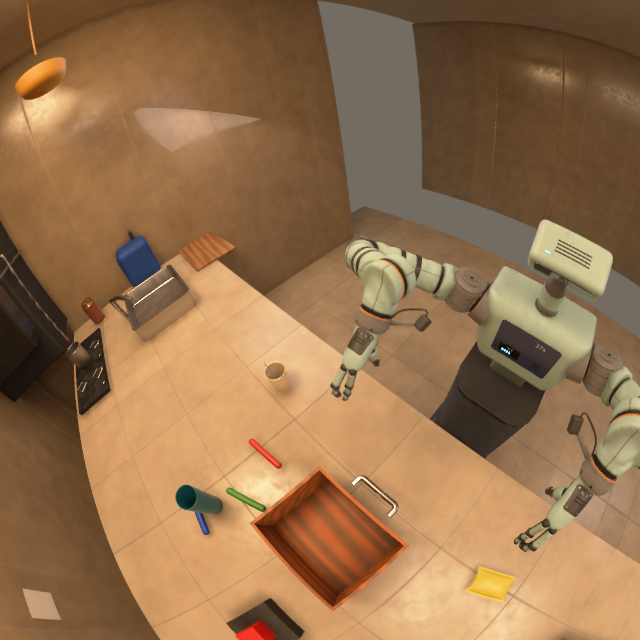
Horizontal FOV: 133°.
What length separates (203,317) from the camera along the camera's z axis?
50.04 inches

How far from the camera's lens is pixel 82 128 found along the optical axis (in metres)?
0.947

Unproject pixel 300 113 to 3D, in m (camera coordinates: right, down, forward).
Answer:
(-0.172, -1.817, 1.946)

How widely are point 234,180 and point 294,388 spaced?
1777mm

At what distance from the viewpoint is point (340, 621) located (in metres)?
0.396

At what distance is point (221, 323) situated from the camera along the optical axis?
1.219m

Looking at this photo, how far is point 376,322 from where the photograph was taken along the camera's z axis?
0.434 metres

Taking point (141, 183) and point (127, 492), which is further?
point (141, 183)

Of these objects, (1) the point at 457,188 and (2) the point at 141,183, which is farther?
(1) the point at 457,188

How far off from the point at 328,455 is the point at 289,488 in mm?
154

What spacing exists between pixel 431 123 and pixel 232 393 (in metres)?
4.419

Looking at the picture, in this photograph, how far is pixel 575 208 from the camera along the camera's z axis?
2.279 m

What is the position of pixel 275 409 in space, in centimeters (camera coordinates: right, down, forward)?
(-15.0, 30.1, 88.4)

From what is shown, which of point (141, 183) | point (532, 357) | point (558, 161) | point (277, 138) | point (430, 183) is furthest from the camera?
point (430, 183)

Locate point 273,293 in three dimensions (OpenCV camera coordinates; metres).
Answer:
(-0.469, -0.267, 2.741)

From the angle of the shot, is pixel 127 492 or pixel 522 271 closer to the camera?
pixel 127 492

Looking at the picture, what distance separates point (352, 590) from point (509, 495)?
1.663ft

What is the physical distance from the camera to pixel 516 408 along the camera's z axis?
0.684m

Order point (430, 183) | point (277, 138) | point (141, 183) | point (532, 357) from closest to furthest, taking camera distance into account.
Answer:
point (532, 357)
point (141, 183)
point (277, 138)
point (430, 183)

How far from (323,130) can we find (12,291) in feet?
9.004

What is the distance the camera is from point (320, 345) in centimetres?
104.3

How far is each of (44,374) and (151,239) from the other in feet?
4.790

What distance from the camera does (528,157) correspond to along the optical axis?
2.429 m
